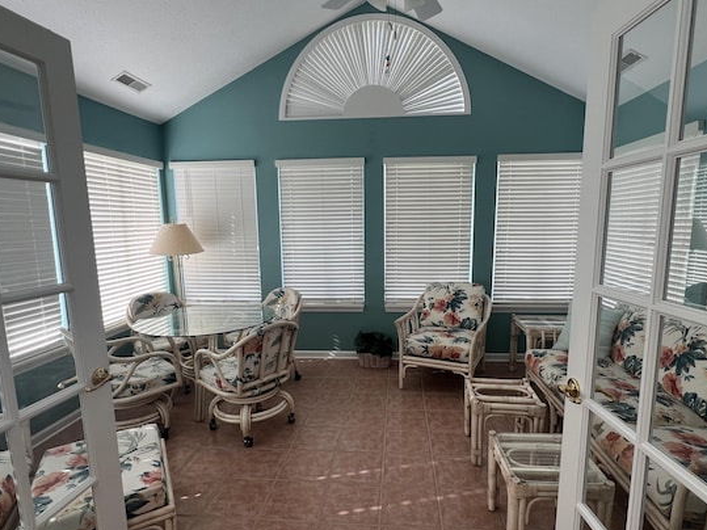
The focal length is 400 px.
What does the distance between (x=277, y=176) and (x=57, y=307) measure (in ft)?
10.5

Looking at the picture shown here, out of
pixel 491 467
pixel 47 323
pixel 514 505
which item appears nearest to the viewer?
pixel 47 323

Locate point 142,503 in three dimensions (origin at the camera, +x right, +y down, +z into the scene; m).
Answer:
(-0.86, 0.97, 1.62)

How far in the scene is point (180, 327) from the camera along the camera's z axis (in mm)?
3106

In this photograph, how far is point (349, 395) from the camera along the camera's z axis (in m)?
3.48

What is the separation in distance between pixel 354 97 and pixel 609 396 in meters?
3.67

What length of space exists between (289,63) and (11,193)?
3534 millimetres

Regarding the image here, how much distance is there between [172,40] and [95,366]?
8.99ft

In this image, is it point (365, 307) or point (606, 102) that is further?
point (365, 307)

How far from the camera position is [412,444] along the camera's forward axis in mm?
2670

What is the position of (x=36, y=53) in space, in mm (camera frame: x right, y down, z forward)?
(-884, -589, 1187)

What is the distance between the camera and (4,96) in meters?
1.14

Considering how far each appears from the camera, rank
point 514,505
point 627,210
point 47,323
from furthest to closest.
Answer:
point 514,505 → point 47,323 → point 627,210

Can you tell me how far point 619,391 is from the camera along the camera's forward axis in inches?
42.5

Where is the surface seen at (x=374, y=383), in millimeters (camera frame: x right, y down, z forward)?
(202, 1124, 3723)

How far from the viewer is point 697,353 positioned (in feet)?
2.77

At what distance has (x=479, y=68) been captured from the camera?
13.0 ft

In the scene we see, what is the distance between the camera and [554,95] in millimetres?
3917

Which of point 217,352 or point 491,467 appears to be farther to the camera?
point 217,352

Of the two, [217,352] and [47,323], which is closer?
[47,323]

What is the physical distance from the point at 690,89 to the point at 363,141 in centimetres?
350

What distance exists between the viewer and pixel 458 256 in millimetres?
4204

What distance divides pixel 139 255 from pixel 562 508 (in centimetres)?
409
